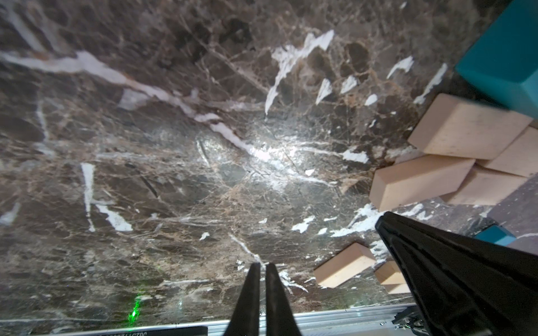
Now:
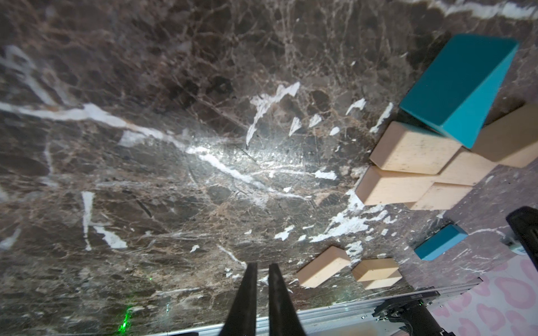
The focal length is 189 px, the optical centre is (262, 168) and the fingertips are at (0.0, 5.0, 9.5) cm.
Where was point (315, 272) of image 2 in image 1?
[335, 271]
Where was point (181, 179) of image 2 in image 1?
[189, 153]
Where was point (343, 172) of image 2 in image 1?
[376, 154]
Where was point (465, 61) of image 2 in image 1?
out of view
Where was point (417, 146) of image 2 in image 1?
[473, 123]
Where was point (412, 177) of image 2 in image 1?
[458, 164]
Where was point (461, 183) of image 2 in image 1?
[516, 173]
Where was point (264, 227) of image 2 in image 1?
[281, 216]
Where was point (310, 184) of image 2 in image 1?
[336, 167]
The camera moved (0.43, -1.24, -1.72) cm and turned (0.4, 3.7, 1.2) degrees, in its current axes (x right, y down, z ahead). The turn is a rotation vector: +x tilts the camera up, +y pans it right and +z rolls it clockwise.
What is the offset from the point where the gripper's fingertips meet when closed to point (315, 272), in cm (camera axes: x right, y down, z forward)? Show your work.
Match in image 1: (335, 271)
Lens distortion: small, but non-square pixels can throw off triangulation
Depth ≈ 21.2 cm
Right of the camera ≈ 6.0 cm
Down from the camera ≈ 11.0 cm
From the fingertips = (right, down, depth) − fingertips = (6.0, 11.0, 21.2) − (0.0, 5.0, 9.5) = (6.0, 6.0, 11.7) cm
Between the fingers? no
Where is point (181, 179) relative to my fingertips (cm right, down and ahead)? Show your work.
Match in image 1: (189, 153)
Lens distortion: small
Corrected for the turn = (189, 153) rotated by (-0.4, -3.7, -1.2) degrees = (174, 156)
Parallax in y = 156 − 179 = -23 px
Pixels from centre = 156 − 168 = -12 px
Depth = (focal length × move down − pixels from centre × move ahead) ÷ parallax = (189 × (-1.24) − (-12) × (-1.72)) ÷ (-23) = (-234.36 − 20.64) ÷ (-23) = -255 ÷ (-23) = 11.1 cm
Right of the camera = (x − centre x) × depth ÷ focal length = (181 − 262) × 11.1 ÷ 189 = -4.8 cm
Down from the camera = (y − centre y) × depth ÷ focal length = (179 − 168) × 11.1 ÷ 189 = 0.6 cm
From the fingertips = (right, down, depth) − fingertips = (-4.8, 0.6, 11.1) − (0.0, 5.0, 9.5) = (-4.8, -4.4, 1.6) cm
Between the fingers? no
